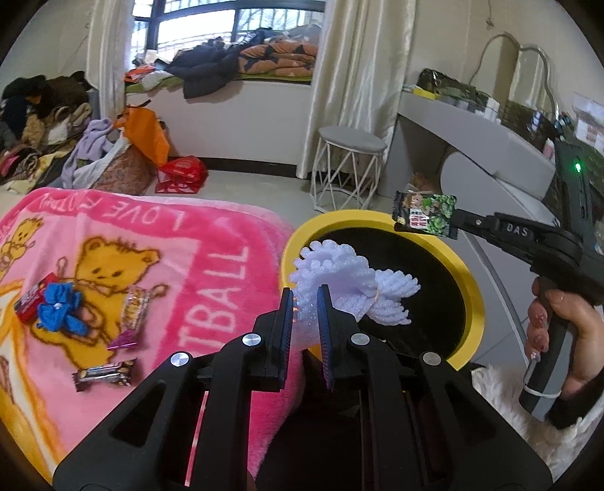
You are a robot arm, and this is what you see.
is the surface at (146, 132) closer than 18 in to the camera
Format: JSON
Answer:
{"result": false}
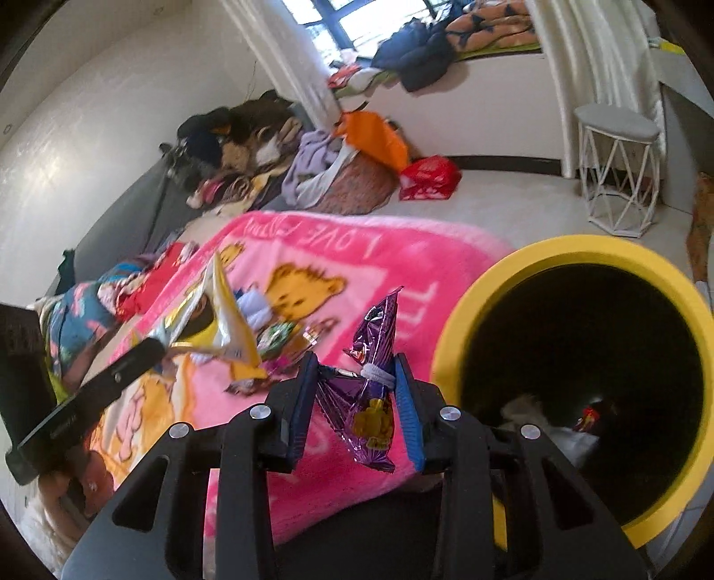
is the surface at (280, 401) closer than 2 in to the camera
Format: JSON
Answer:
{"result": false}
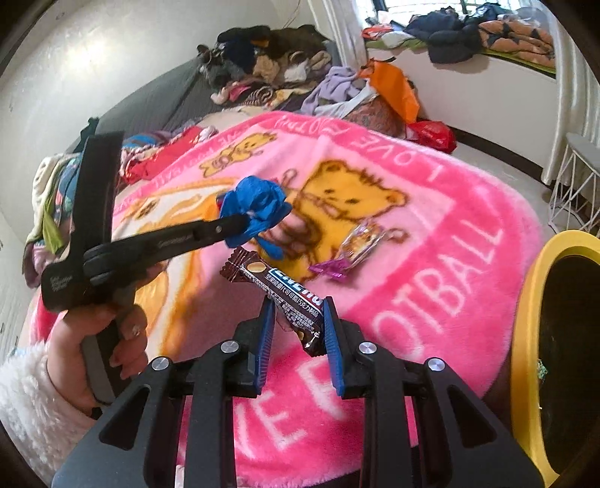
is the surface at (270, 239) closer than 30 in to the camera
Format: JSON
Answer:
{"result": true}
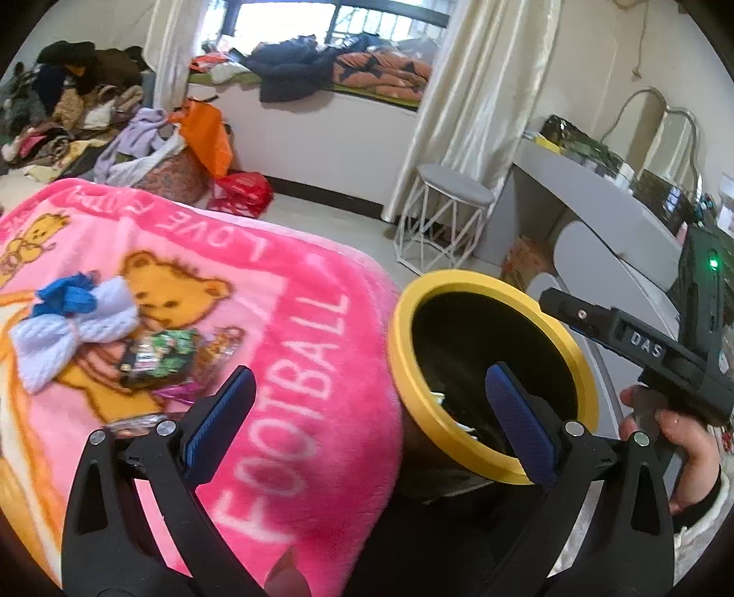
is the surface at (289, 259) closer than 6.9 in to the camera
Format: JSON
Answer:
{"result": false}
